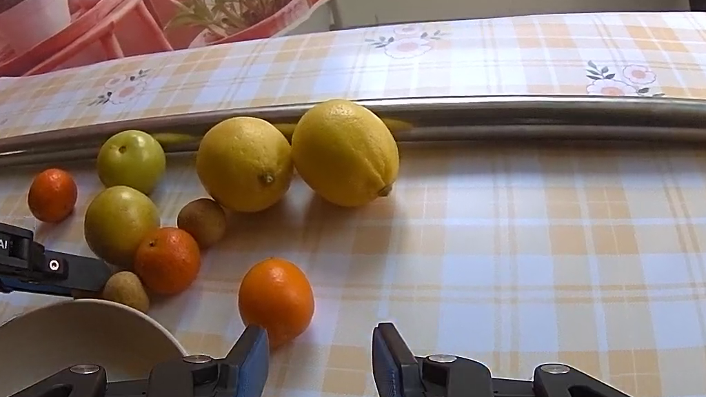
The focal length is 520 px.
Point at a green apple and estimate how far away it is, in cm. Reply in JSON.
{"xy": [130, 160], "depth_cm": 32.4}
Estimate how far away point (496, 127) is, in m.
0.295
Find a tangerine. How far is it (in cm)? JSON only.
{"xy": [54, 191], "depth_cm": 33.5}
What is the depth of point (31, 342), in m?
0.257
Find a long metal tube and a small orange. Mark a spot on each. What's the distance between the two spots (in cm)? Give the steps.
Long metal tube: pixel (440, 120), depth ~ 30.3 cm
Small orange: pixel (276, 291), depth ~ 23.3 cm
Gap across the image ~ 13.1 cm
Depth gap = 30.3 - 23.3 = 7.0 cm
Total distance = sqrt(gap across the image**2 + depth gap**2) = sqrt(13.1**2 + 7.0**2) = 14.9 cm
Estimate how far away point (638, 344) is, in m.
0.198
